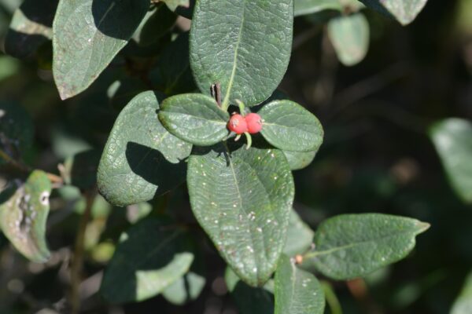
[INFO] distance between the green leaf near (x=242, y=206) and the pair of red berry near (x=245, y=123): 1.2 inches.
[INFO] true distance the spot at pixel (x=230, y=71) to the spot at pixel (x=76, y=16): 2.4 inches.
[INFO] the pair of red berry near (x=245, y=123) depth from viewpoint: 14.5 inches.
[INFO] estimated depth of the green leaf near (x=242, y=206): 14.6 inches.
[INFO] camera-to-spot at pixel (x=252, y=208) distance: 14.6 inches.
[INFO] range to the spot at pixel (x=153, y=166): 15.1 inches.
